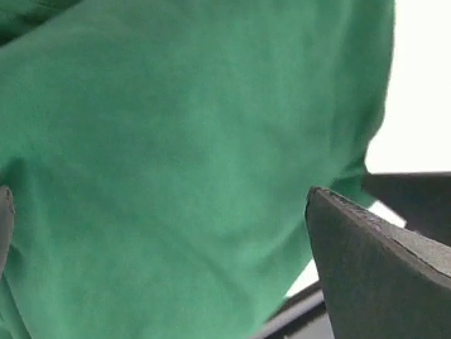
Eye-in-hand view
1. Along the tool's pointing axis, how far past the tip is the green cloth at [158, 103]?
about 2.0 in
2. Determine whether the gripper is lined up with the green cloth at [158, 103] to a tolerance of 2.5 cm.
yes
